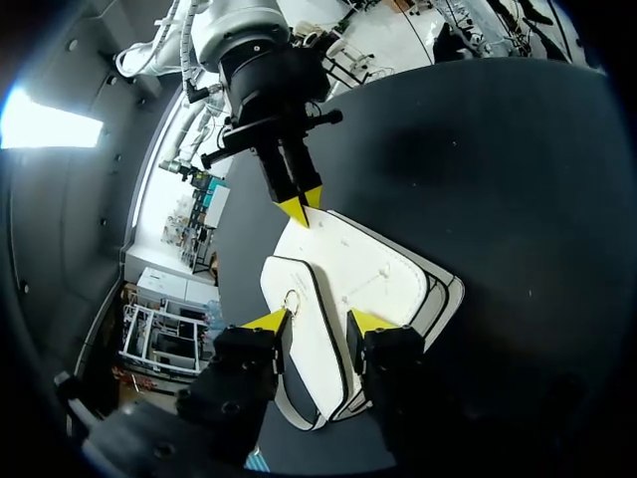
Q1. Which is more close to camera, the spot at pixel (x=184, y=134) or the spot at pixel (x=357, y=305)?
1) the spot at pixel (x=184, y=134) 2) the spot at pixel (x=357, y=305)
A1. 2)

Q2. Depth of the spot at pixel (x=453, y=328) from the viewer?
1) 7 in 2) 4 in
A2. 2)

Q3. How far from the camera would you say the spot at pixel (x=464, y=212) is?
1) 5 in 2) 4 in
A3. 1)

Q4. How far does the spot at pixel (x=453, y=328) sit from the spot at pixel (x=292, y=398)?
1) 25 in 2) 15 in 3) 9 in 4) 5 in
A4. 3)

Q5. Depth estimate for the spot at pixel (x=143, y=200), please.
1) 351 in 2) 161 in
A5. 2)

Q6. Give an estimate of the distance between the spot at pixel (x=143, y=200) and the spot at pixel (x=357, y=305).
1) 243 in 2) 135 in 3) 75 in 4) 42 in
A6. 1)

